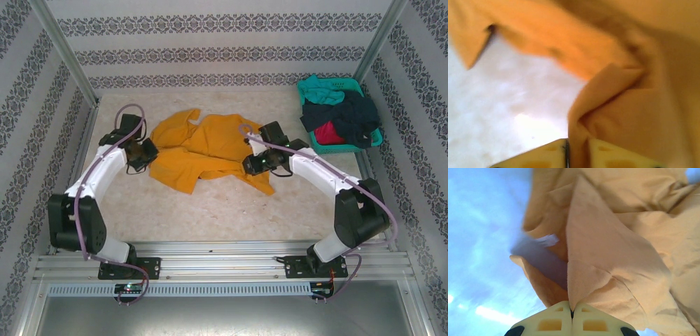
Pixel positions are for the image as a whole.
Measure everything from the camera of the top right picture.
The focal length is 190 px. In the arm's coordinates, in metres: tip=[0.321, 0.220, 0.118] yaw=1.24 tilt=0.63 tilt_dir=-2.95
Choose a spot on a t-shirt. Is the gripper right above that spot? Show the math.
T-shirt: at (615, 104)
Going straight down, the gripper lands at: (578, 147)
Gap right in the picture ~ 0.008 m
Gap up in the picture ~ 0.019 m
Picture right, in the arm's axes = (cos(yaw), sin(yaw)) = (cos(1.24), sin(1.24)) = (0.325, 0.946)
Picture up, in the arm's axes = (-sin(yaw), cos(yaw)) = (-0.946, 0.325)
Move = gap right * picture right + gap up * picture up = 0.008 * (0.325, 0.946) + 0.019 * (-0.946, 0.325) = (-0.015, 0.014) m
New position = tip + move = (0.321, 0.220) + (-0.015, 0.014) = (0.306, 0.234) m
Distance to move = sqrt((-0.015)**2 + 0.014**2) = 0.021 m
Lined up (within 0.02 m)? 0.021 >= 0.02, so no
